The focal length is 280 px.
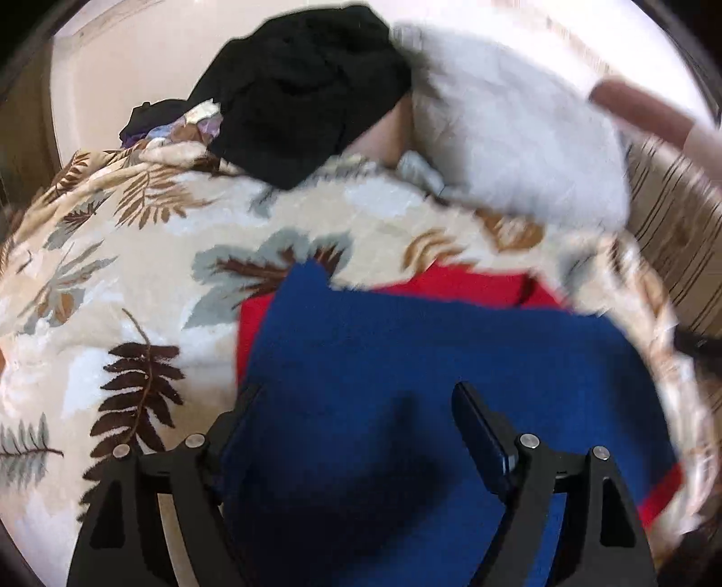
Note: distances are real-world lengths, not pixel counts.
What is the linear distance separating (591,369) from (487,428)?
17.2 centimetres

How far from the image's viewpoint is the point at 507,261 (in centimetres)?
28.4

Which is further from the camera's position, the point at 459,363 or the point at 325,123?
the point at 325,123

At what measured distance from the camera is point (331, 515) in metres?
0.094

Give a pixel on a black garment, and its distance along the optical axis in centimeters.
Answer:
(307,95), 30.4 centimeters

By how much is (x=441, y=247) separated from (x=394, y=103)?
0.290 meters

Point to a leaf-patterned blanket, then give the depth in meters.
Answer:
[135, 280], 0.179 meters

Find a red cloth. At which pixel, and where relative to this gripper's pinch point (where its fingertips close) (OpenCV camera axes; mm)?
[455,285], offset (81, -56, 93)

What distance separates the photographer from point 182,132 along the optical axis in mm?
321

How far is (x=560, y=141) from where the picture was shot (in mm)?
313

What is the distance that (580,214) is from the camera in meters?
0.344

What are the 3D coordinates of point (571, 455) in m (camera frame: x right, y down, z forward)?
(0.070, 0.048, 0.062)

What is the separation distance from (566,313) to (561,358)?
2.77 inches

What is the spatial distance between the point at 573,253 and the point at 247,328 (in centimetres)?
42.2

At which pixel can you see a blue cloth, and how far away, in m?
(428, 361), 0.154 m

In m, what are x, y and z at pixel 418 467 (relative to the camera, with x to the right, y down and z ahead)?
(0.028, 0.073, 0.113)

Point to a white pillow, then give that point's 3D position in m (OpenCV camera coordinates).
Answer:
[519, 134], at (0.232, -0.256, 0.293)

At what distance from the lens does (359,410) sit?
12.7 cm

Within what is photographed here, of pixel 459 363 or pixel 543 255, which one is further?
pixel 543 255

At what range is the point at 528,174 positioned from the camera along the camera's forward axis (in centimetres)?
30.1

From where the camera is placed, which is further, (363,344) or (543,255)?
(543,255)

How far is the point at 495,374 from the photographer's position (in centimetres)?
15.4
